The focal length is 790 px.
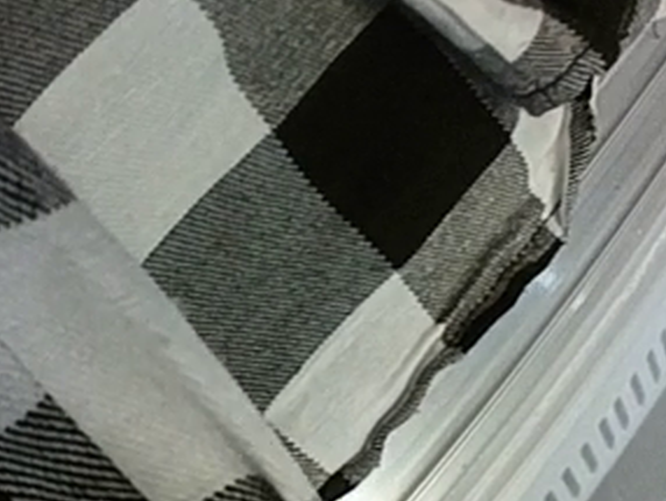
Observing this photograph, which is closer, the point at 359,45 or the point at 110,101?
the point at 110,101

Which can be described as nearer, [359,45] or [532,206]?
[359,45]

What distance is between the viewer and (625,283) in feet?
0.789

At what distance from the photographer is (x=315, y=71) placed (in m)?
0.147

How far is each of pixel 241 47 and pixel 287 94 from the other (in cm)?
1.4

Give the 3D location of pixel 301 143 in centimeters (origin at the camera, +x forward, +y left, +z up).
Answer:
(14.8, 0.6, 2.0)

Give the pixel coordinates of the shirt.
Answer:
(50, 138)

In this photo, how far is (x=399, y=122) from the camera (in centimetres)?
15.7

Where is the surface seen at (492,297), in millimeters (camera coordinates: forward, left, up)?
(178, -37, -11)

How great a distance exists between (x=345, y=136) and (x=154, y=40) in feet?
0.149

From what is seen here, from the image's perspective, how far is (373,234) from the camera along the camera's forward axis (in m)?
0.158

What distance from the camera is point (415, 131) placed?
0.159 m

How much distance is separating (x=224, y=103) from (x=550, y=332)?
129 mm

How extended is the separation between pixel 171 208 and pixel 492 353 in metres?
0.108

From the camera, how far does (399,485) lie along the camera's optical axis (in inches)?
7.87

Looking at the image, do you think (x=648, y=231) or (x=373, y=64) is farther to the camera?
(x=648, y=231)

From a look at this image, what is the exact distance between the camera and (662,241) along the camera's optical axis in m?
0.248

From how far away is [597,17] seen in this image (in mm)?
156
